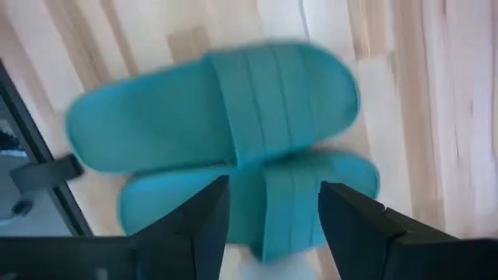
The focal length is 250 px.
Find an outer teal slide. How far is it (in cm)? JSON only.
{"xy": [234, 109], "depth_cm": 19.3}
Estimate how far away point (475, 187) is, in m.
0.323
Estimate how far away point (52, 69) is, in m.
0.228
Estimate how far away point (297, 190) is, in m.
0.226
